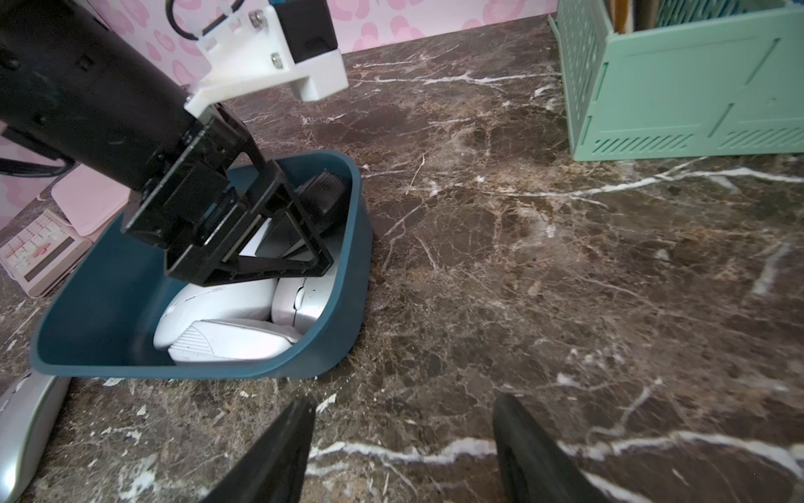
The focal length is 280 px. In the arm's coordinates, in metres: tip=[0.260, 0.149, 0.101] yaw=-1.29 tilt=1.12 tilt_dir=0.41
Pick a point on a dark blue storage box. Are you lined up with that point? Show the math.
Dark blue storage box: at (93, 336)
Spot straight below the gripper: (439, 440)
Gap right in the picture ≈ -0.272 m
Gap up in the picture ≈ 0.067 m
Picture right, in the arm's axes = (cos(yaw), sin(yaw)) = (cos(-1.29), sin(-1.29)) = (0.277, -0.961)
Picture up, in the arm's axes = (-sin(yaw), cos(yaw)) = (0.961, 0.277)
Move = gap right · picture right + gap up · picture up = -0.272 · (0.277, -0.961) + 0.067 · (0.961, 0.277) = (-0.011, 0.280) m
New position = tip + move = (0.260, 0.149) + (-0.011, 0.280) = (0.249, 0.429) m
Distance to move = √((-0.011)² + 0.280²) = 0.280 m
Lined up (within 0.02 m)? 0.280 ≥ 0.02, so no
